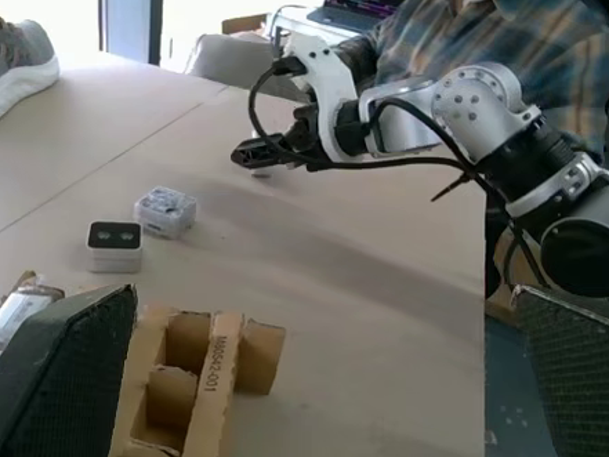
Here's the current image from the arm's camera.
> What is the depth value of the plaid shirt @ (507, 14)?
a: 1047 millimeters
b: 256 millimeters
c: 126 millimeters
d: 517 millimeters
a
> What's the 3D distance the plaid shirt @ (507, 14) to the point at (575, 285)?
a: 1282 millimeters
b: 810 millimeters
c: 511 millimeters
b
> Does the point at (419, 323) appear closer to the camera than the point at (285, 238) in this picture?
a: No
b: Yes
b
